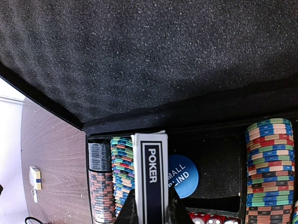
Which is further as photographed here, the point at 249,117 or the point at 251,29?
the point at 249,117

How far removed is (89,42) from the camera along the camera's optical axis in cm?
9.5

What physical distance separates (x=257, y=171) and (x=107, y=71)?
13.5cm

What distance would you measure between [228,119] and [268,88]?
39 millimetres

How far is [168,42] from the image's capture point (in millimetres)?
90

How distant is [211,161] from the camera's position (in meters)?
0.14

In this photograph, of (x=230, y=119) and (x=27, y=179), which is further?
(x=27, y=179)

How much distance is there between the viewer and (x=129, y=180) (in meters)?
0.15

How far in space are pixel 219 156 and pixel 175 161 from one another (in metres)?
0.05

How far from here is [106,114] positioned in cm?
17.9

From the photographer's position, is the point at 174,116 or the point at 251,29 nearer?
the point at 251,29

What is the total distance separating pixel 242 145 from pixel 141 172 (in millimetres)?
88

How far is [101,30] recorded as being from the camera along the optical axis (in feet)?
0.28

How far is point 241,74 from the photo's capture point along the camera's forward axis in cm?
9.7

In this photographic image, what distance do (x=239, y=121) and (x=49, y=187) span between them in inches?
19.15

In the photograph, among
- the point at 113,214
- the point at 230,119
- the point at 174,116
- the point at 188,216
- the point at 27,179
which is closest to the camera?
the point at 188,216

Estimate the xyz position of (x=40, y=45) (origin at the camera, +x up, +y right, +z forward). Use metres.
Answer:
(0.052, -0.088, 0.097)

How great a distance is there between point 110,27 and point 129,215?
102mm

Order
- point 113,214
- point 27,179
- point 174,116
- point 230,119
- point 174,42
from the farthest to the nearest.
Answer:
point 27,179
point 113,214
point 174,116
point 230,119
point 174,42

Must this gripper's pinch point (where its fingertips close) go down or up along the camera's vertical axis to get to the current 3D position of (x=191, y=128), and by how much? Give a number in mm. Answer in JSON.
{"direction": "up", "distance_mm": 41}

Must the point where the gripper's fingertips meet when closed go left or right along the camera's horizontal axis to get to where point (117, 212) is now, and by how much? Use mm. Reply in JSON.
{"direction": "left", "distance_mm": 40}

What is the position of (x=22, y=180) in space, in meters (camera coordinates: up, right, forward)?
(-0.392, -0.725, 0.623)

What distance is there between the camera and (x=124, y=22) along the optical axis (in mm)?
80

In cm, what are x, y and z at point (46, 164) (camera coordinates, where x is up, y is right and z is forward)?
(-16.0, -31.7, 38.3)

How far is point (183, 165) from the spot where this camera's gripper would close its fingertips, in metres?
0.07

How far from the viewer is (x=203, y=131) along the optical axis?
0.12 metres

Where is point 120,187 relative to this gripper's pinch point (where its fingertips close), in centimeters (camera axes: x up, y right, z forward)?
(-2.7, -3.4, 6.2)
